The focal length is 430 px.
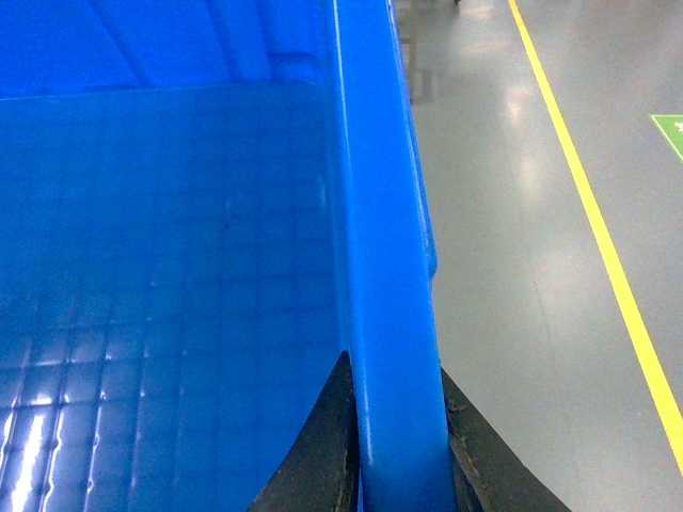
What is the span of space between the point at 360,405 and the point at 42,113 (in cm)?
32.6

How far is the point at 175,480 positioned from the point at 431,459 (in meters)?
0.185

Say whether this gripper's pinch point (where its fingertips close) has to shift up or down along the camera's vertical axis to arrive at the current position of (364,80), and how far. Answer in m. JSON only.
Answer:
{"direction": "up", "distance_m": 0.066}

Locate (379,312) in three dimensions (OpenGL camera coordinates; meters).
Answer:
(0.006, -0.009, -0.081)

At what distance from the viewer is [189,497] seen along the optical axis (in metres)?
0.206

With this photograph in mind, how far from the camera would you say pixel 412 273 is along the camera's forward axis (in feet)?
0.273

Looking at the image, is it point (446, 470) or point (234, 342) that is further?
point (234, 342)

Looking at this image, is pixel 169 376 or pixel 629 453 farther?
pixel 629 453

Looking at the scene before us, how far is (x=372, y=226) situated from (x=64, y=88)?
0.302 metres

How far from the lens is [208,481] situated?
0.209 meters

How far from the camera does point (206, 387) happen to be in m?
0.228

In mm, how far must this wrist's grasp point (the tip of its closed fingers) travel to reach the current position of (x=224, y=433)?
151

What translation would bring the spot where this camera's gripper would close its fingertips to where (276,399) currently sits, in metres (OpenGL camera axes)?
(-0.046, -0.047, -0.121)

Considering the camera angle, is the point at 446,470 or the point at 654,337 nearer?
the point at 446,470

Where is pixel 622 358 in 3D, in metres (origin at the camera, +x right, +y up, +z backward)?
(0.802, -0.276, -1.248)

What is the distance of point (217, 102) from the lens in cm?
28.9

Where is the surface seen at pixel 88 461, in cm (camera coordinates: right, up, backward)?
(-13.2, -10.0, -21.6)

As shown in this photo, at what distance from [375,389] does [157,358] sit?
0.651 ft

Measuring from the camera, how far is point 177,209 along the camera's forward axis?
0.875 ft

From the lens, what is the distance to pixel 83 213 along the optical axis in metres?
0.267

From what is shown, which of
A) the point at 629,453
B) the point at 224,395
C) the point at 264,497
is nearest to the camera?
the point at 264,497

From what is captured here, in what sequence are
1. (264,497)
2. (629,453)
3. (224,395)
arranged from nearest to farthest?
(264,497), (224,395), (629,453)

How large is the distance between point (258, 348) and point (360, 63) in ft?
0.555

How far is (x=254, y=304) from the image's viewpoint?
24.4cm

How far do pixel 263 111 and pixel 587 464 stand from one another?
1.237 m

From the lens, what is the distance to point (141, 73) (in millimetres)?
278

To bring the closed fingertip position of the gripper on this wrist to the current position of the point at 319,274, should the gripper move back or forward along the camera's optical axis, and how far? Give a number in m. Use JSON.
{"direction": "forward", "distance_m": 0.148}
